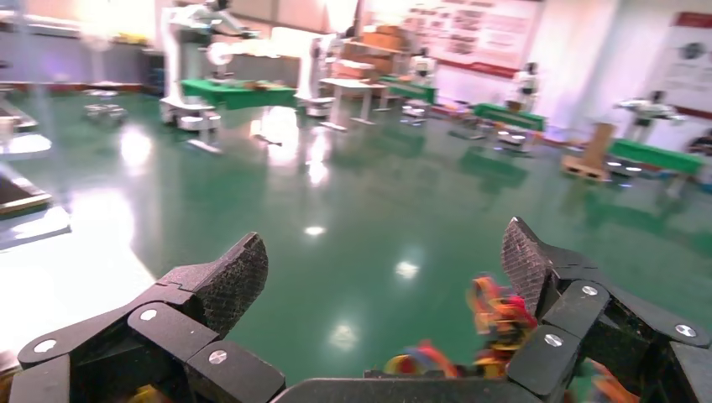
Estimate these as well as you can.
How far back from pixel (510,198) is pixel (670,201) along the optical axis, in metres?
around 0.61 m

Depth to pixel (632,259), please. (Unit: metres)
around 2.82 m

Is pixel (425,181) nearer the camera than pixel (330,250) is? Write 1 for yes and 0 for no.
0

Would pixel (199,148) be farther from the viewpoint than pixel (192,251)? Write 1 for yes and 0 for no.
1

